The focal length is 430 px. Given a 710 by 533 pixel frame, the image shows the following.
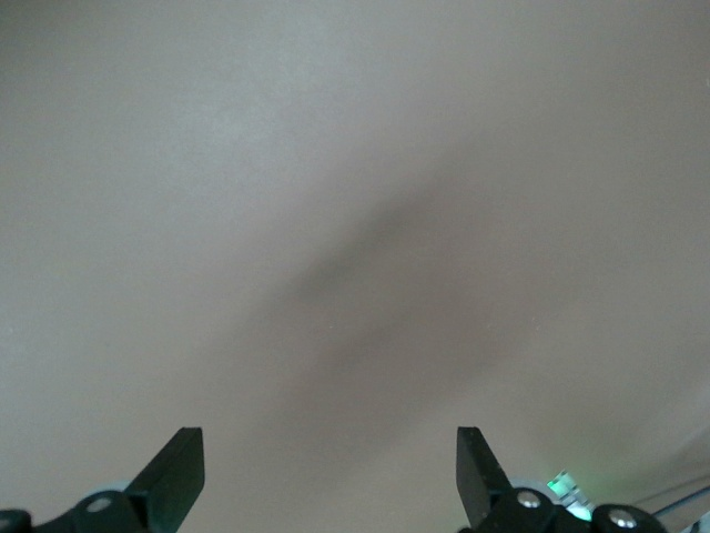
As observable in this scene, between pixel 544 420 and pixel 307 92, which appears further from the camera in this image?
pixel 544 420

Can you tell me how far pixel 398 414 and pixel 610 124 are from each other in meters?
0.437

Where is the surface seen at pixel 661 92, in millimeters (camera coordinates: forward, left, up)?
(490, -349, 205)

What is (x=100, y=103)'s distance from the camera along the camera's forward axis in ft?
1.370

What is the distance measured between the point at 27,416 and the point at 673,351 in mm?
838

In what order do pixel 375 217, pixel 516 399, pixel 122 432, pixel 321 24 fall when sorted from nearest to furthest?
pixel 321 24, pixel 375 217, pixel 122 432, pixel 516 399

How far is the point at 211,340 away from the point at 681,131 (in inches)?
23.97

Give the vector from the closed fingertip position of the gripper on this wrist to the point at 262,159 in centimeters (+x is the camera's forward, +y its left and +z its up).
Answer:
(28.9, 9.1, 18.0)

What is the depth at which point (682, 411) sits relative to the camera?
2.074ft

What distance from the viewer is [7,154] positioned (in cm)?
42.0

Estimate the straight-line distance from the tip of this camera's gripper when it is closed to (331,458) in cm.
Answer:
44.9

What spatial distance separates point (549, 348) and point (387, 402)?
0.744 feet

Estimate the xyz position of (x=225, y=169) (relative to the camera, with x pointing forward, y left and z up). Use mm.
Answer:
(451, 139, 107)

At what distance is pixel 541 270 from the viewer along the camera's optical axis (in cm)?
53.4

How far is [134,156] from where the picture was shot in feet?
1.428

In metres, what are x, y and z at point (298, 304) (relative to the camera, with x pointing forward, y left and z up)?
(0.504, 0.070, -0.039)

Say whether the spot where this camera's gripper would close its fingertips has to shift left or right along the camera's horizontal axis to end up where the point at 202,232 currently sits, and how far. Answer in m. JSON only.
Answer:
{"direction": "left", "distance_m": 0.159}

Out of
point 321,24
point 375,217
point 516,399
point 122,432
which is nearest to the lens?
point 321,24

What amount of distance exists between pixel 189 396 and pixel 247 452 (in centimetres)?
10.8

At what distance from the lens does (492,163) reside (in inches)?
19.19

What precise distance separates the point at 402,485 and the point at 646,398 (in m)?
0.374

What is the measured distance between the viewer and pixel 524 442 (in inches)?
23.98

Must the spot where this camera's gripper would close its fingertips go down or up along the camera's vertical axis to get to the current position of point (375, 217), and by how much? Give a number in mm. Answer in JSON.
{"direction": "up", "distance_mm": 124}

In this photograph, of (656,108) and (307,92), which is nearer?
(307,92)

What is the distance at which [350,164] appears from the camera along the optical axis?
0.467m

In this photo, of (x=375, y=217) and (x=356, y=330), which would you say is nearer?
(x=375, y=217)

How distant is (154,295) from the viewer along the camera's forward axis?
0.479 m
